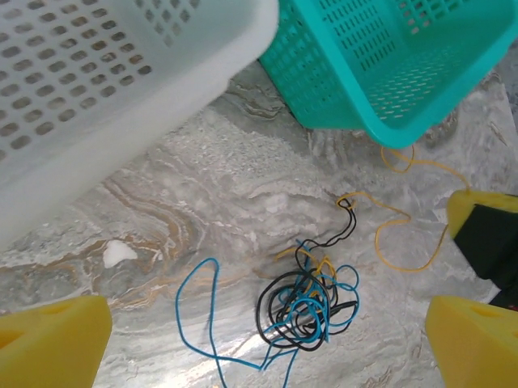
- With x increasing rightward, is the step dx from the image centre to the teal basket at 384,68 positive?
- yes
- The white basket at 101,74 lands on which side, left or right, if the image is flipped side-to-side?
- right
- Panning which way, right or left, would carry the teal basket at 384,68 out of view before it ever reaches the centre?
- left
